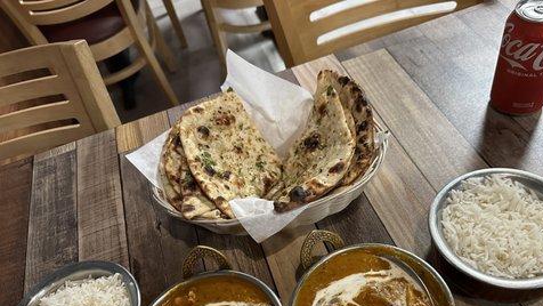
Operator: please estimate depth for the naan bread at pixel (317, 152)
Give it in cm.
Robot: 60.5 cm
